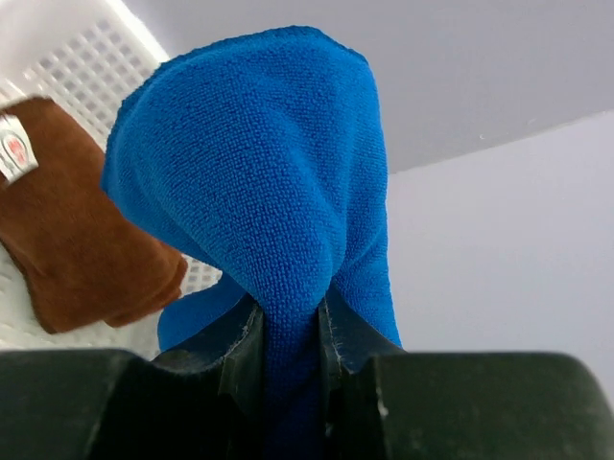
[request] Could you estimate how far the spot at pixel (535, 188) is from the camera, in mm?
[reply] 339 millimeters
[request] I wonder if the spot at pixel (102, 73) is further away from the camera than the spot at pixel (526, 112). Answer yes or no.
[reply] no
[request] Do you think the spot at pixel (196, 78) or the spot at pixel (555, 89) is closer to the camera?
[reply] the spot at pixel (196, 78)
